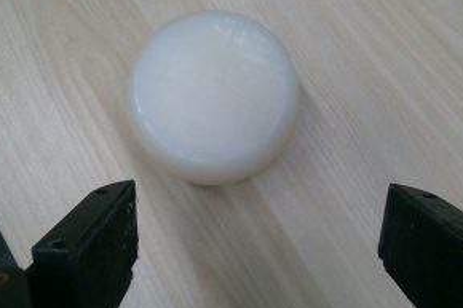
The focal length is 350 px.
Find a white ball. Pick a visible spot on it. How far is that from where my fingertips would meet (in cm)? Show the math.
Where the fingertips would meet: at (252, 195), depth ~ 11.2 cm
White ball: at (214, 88), depth ~ 12.5 cm
Forward = object depth - fingertip depth = 12.5 - 11.2 = 1.3 cm
Right of the fingertips ~ -1.2 cm
Down from the fingertips ~ -3.8 cm
Distance = sqrt(forward**2 + right**2 + down**2) = sqrt(1.3**2 + (-1.2)**2 + (-3.8)**2) = 4.2 cm
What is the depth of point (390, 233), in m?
0.09
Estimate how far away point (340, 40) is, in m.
0.17
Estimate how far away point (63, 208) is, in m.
0.15
